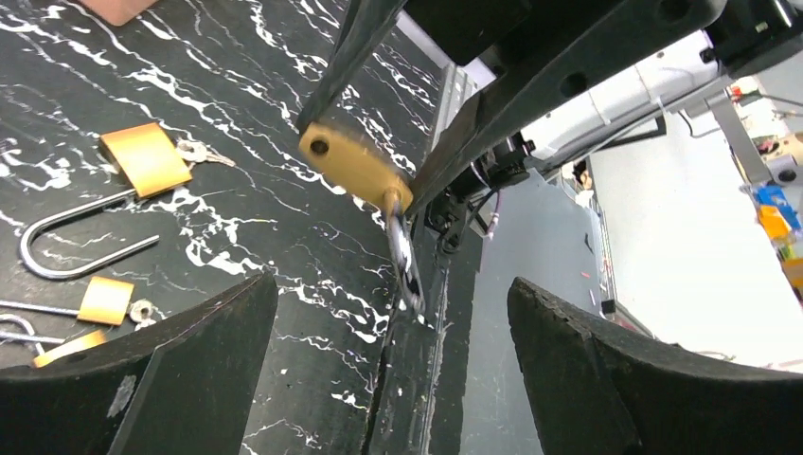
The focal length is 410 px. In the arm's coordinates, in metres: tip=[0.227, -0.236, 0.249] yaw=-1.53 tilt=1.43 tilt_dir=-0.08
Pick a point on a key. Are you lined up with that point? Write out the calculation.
Key: at (193, 152)
Where the gripper would land if lowered vertically: (187, 371)
Error right in the image ≈ -0.041 m
Error up in the image ≈ 0.183 m
Image right, in the arm's axes = (cos(yaw), sin(yaw)) = (cos(-1.53), sin(-1.53)) = (0.041, -0.999)
Image up, in the arm's axes = (-sin(yaw), cos(yaw)) = (0.999, 0.041)
Move = error right * image right + error up * image up = -0.041 * (0.041, -0.999) + 0.183 * (0.999, 0.041) = (0.181, 0.048) m
New position = tip + move = (0.227, -0.236) + (0.181, 0.048) = (0.408, -0.188) m
Distance to move = sqrt(0.181^2 + 0.048^2) = 0.187 m
Lined up (within 0.02 m)? 0.187 >= 0.02, so no
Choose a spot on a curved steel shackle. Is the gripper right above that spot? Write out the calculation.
Curved steel shackle: at (65, 215)
Where the gripper would land if lowered vertically: (187, 371)
Error right in the image ≈ -0.106 m
Error up in the image ≈ 0.091 m
Image right, in the arm's axes = (cos(yaw), sin(yaw)) = (cos(-1.53), sin(-1.53)) = (0.041, -0.999)
Image up, in the arm's axes = (-sin(yaw), cos(yaw)) = (0.999, 0.041)
Move = error right * image right + error up * image up = -0.106 * (0.041, -0.999) + 0.091 * (0.999, 0.041) = (0.087, 0.110) m
New position = tip + move = (0.227, -0.236) + (0.087, 0.110) = (0.314, -0.126) m
Distance to move = sqrt(0.087^2 + 0.110^2) = 0.140 m
Lined up (within 0.02 m)? 0.140 >= 0.02, so no
